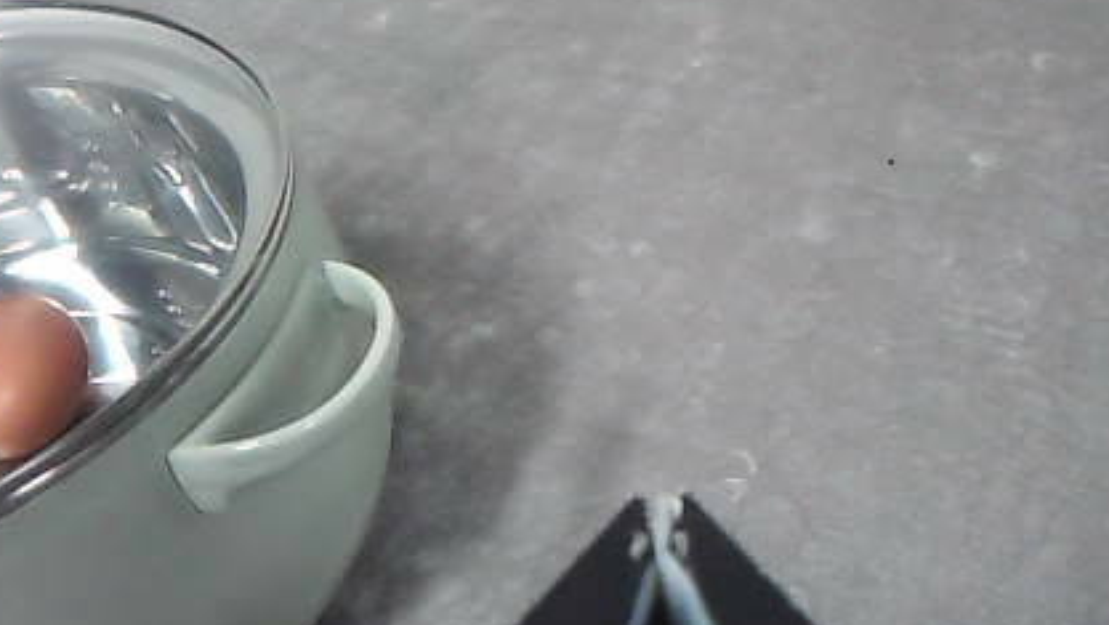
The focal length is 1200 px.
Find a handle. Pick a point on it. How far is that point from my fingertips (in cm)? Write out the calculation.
Where the fingertips would meet: at (660, 527), depth ≈ 13.4 cm
Handle: at (211, 466), depth ≈ 28.6 cm
Ahead = object depth - fingertip depth = 28.6 - 13.4 = 15.2 cm
Right of the fingertips ≈ -10.7 cm
Down from the fingertips ≈ 1.5 cm
Total distance = sqrt(ahead^2 + right^2 + down^2) = sqrt(15.2^2 + (-10.7)^2 + 1.5^2) = 18.6 cm
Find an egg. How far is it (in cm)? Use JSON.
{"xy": [11, 368], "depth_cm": 36.3}
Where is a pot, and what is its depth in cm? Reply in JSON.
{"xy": [75, 599], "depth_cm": 28.5}
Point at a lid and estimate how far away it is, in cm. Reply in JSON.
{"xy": [75, 155], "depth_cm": 41.2}
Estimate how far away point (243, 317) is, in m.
0.30
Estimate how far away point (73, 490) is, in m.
0.27
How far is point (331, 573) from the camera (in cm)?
35.5
